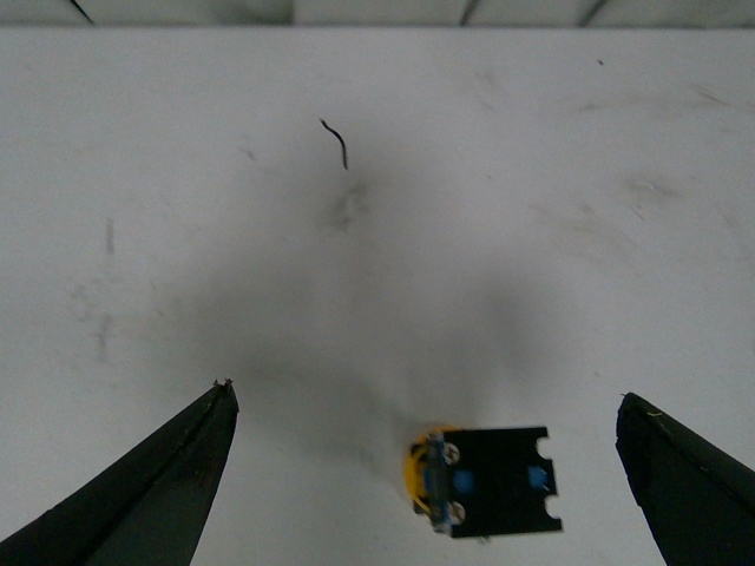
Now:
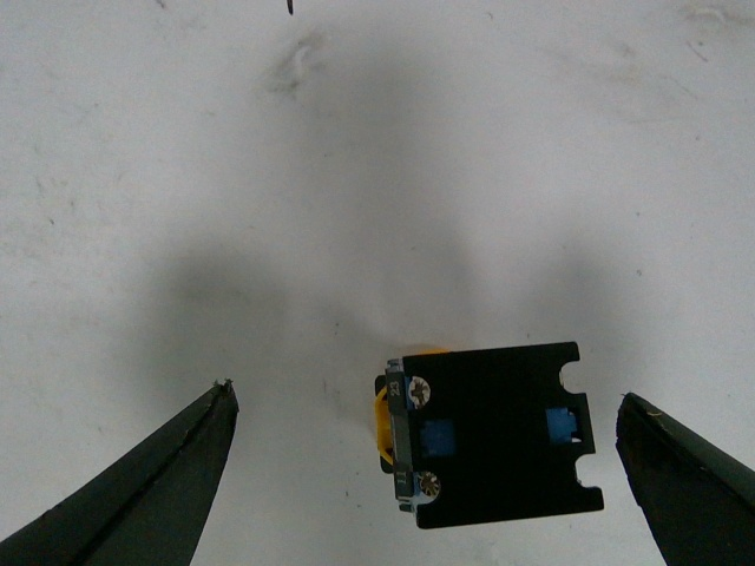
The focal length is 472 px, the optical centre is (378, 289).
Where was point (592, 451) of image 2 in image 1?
[555, 494]
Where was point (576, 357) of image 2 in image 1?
[546, 436]
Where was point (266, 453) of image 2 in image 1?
[315, 502]
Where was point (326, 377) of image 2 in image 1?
[363, 445]
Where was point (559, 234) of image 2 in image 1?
[538, 342]
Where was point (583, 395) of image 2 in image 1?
[550, 460]
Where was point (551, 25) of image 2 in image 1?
[533, 187]
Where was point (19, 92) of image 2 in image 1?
[144, 216]
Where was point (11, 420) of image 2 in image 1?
hidden
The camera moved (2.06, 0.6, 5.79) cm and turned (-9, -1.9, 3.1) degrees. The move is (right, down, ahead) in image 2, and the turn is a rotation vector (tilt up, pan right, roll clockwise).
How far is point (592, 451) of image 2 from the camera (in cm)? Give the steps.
In image 1: (555, 494)
Lens distortion: small
Corrected for the turn = (555, 494) rotated by (9, 1.9, -3.1) degrees = (572, 403)
Disparity in y = 403 - 451 = -48 px
Pixels from centre = 403 - 289 = 114 px
Depth = (focal length * move down - pixels from centre * move ahead) / disparity = (472 * 0.6 - 114 * 5.79) / (-48) = (283.2 - 660.06) / (-48) = -376.86 / (-48) = 7.9 cm
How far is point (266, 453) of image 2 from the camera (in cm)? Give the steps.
In image 1: (315, 502)
Lens distortion: small
Corrected for the turn = (315, 502) rotated by (9, 1.9, -3.1) degrees = (343, 420)
Disparity in x = 343 - 266 = 77 px
Pixels from centre = 343 - 378 = -35 px
Depth = (focal length * move right - pixels from centre * move ahead) / disparity = (472 * 2.06 - (-35) * 5.79) / 77 = (972.32 - (-202.65)) / 77 = 1174.97 / 77 = 15.3 cm
